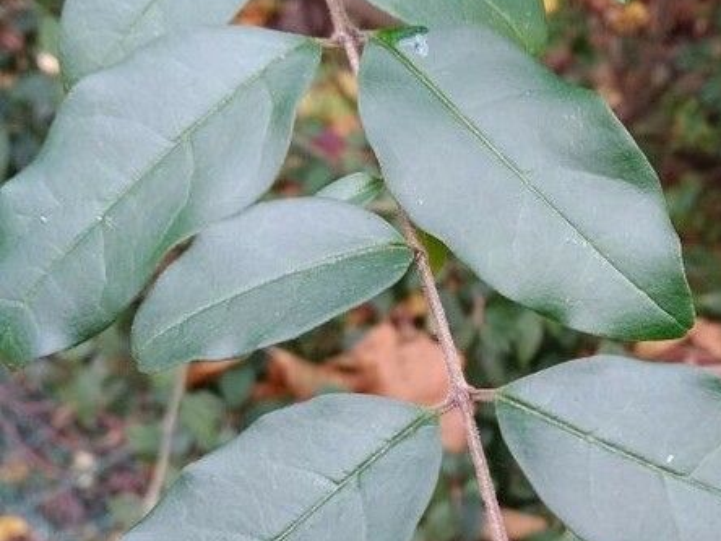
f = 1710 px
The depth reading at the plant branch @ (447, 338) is 24.0 centimetres.
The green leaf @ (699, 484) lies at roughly 21.7 centimetres from the camera.
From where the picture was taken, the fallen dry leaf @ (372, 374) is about 53.1 centimetres away.
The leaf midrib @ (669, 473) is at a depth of 21.8 centimetres.
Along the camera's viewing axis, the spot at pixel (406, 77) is 23.3 centimetres out.
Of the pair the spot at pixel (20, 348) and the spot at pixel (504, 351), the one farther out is the spot at pixel (504, 351).
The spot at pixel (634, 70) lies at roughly 66.9 centimetres from the camera.
